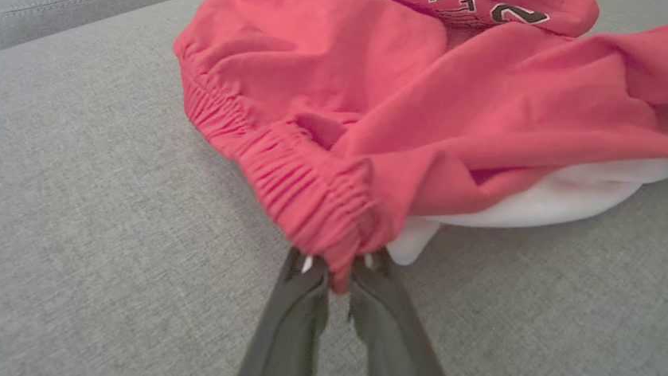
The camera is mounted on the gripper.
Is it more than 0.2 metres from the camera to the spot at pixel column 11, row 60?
yep
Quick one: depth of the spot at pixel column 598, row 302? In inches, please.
Its depth is about 5.5 inches.
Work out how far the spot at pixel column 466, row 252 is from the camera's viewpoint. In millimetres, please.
Around 148 millimetres.
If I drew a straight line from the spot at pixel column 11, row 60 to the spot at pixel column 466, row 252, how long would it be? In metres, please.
I'd say 0.302 metres.
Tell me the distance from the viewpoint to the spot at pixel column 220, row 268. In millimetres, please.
Roughly 138 millimetres from the viewpoint.
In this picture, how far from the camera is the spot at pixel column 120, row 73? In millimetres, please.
222 millimetres, roughly.
